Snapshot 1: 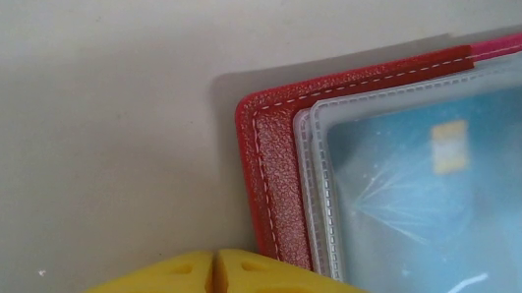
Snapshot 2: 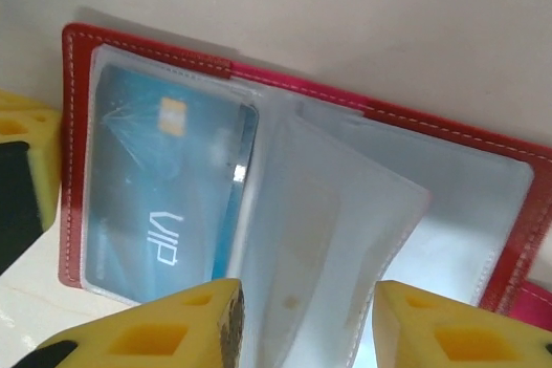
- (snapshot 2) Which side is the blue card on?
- left
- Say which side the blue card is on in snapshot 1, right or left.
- right
